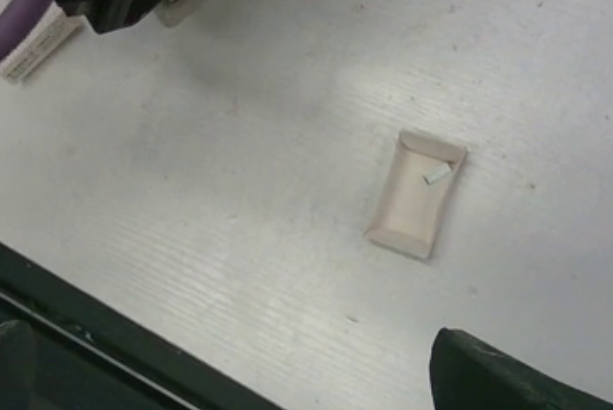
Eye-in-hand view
<question>Tell me whether the jaws would still fall short of the beige block once pushed 300 millimeters along their axis.
(a) No (b) Yes</question>
<answer>a</answer>
<question>Right or left: which way to slide the gripper toward the beige block?
(a) right (b) left</question>
<answer>a</answer>
